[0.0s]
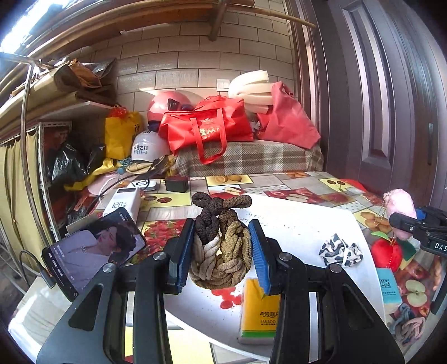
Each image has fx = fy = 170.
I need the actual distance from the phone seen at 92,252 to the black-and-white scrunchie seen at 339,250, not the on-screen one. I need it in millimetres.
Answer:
Approx. 337 mm
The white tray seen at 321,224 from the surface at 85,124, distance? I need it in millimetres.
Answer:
Approx. 1268 mm
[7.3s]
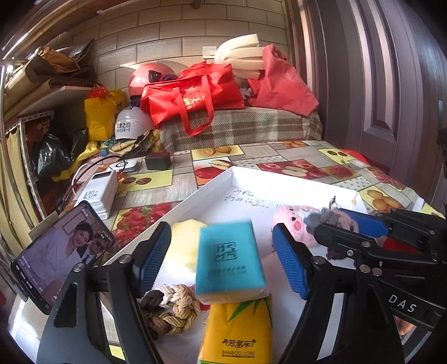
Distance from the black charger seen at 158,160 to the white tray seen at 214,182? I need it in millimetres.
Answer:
Approx. 223 mm
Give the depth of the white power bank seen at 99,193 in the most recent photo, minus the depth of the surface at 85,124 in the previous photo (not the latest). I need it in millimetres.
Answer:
-537 mm
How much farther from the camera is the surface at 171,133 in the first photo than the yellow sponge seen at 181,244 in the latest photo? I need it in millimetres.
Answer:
534 mm
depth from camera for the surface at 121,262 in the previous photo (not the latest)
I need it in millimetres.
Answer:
Approx. 194 mm
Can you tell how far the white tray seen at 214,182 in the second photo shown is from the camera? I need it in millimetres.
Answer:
Approx. 289 mm
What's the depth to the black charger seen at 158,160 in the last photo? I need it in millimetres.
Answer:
Approx. 437 mm
